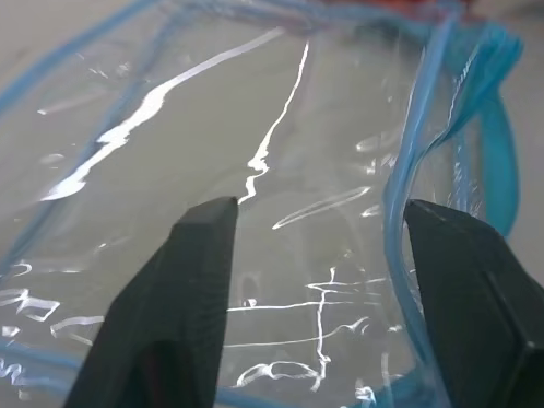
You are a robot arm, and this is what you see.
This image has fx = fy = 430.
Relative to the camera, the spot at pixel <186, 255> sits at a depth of 0.07 metres.
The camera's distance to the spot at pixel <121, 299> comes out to 0.07 metres.
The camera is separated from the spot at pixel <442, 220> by 0.08 metres.
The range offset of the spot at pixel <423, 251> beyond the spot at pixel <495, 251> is 0.02 metres.
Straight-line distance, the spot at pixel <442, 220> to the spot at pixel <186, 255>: 0.05 metres.
